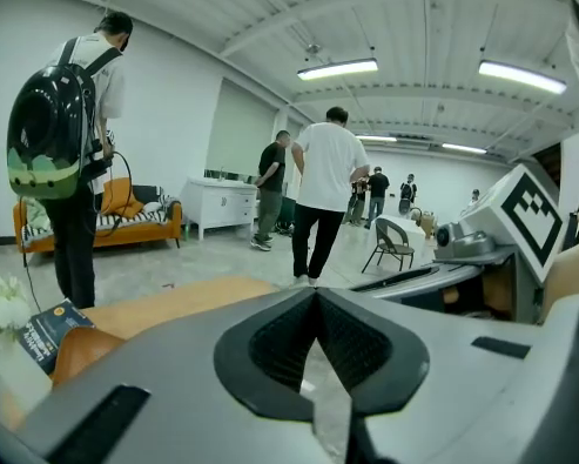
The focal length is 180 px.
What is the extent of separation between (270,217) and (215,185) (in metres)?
0.871

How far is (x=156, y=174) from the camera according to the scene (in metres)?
2.042

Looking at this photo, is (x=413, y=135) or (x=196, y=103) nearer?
(x=196, y=103)

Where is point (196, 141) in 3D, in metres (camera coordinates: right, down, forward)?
(-1.426, -1.298, 2.310)

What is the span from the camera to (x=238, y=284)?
0.810 meters

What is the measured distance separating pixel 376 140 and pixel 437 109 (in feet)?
7.351

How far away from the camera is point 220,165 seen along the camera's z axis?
2883 millimetres

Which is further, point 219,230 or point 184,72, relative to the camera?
point 219,230

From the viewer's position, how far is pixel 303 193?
4.725 feet

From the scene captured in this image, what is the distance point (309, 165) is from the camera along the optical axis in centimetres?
134.9

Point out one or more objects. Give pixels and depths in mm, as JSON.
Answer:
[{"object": "table", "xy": [166, 304], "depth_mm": 586}]

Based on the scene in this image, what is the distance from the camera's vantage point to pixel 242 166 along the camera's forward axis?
3.258 m

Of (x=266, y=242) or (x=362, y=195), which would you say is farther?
(x=362, y=195)

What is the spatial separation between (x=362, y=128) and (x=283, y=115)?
2.199 meters

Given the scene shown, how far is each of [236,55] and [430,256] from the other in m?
4.827

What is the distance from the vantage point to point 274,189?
2335 mm

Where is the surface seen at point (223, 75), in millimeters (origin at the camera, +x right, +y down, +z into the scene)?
(-1146, -2438, 2129)

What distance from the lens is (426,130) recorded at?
3.032 meters
